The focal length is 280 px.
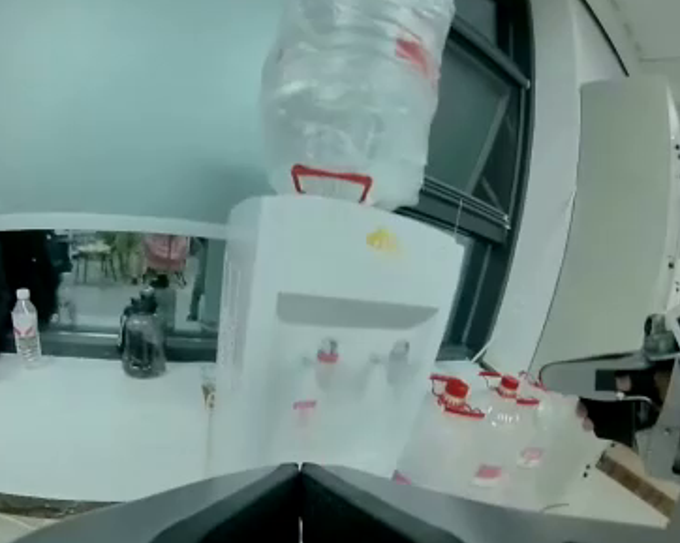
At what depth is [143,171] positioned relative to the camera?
2.333 feet

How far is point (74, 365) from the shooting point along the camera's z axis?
1.854 ft

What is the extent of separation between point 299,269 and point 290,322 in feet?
0.24

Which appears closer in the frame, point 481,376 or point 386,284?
point 386,284

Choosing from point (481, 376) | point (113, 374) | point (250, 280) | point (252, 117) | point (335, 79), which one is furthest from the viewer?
point (481, 376)

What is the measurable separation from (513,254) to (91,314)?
1.85 m

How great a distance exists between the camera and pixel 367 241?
0.32 metres

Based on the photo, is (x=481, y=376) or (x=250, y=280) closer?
(x=250, y=280)

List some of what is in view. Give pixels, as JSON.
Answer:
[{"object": "clear bottle", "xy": [357, 72]}]

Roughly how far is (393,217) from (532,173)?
1.39 m

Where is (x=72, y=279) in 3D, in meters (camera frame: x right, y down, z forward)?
(-0.900, -0.011, 0.719)

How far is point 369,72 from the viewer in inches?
13.04

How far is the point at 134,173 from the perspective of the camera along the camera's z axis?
0.70 meters

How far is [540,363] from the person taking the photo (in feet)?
3.75

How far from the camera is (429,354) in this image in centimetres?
42.1

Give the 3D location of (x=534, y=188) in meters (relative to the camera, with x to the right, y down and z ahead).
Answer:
(0.948, -0.424, 1.294)

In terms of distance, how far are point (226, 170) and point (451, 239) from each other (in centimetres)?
71.1

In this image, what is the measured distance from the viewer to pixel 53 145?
56.4 cm
